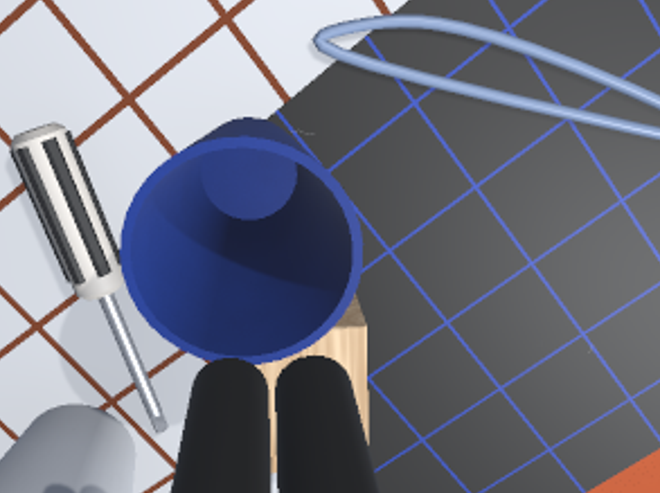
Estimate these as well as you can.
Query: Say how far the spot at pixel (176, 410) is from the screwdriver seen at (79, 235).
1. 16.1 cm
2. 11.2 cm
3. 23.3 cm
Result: 2. 11.2 cm
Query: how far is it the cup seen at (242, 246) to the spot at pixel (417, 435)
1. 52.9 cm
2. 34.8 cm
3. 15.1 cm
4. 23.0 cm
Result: 3. 15.1 cm
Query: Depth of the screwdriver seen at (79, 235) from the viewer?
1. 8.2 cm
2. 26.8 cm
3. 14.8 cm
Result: 2. 26.8 cm
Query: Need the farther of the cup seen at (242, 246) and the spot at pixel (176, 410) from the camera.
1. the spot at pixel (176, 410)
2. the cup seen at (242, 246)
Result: 1. the spot at pixel (176, 410)
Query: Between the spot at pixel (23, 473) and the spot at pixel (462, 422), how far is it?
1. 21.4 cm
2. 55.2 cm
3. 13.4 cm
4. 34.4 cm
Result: 1. 21.4 cm
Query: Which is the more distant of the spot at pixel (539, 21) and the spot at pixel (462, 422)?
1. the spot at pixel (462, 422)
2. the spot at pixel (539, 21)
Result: 1. the spot at pixel (462, 422)
